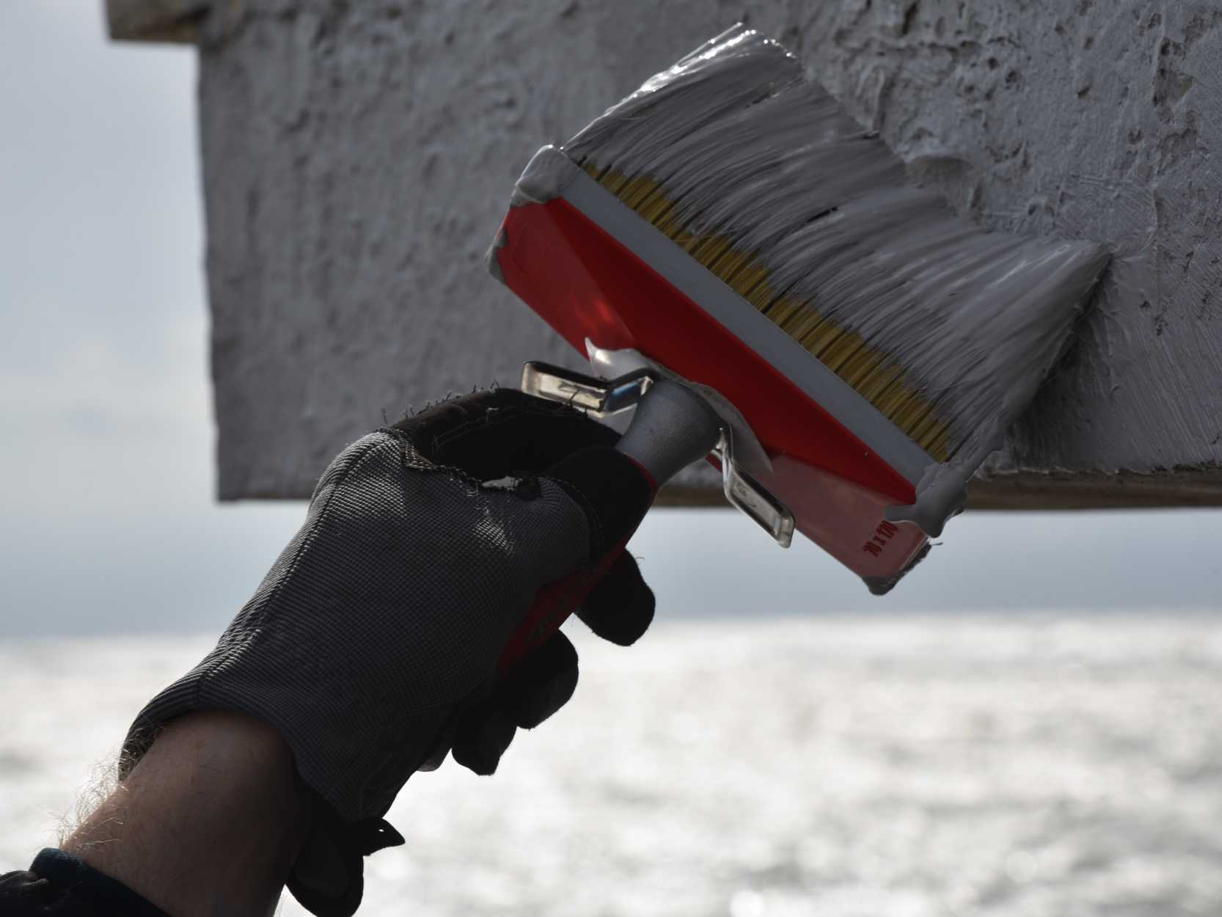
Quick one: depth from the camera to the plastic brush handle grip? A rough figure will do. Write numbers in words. fifty-four centimetres
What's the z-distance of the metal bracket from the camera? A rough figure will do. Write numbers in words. fifty-six centimetres
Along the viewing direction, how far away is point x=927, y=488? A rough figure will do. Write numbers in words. fifty-four centimetres
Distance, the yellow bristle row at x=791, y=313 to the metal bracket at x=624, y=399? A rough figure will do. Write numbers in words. five centimetres
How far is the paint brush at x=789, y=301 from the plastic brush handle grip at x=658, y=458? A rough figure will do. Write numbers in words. six centimetres
